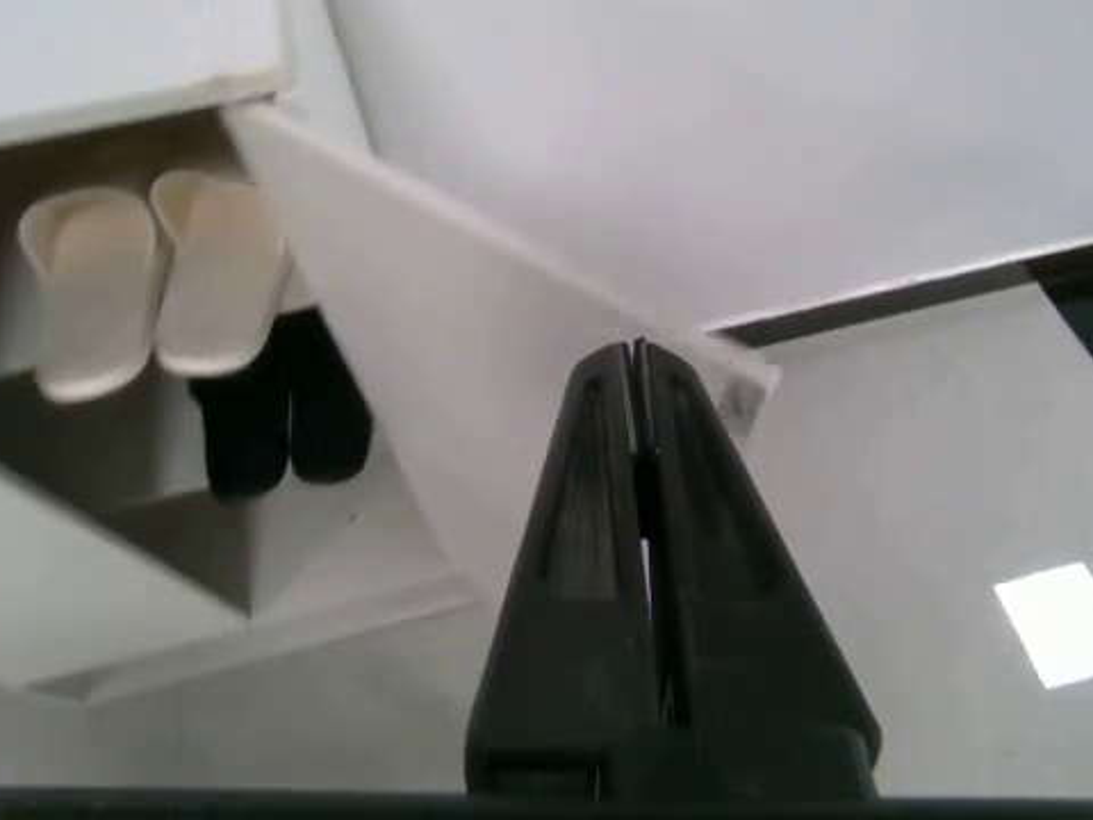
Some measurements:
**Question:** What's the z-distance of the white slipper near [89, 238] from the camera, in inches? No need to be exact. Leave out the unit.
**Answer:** 22

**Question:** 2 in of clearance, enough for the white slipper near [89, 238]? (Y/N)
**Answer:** N.

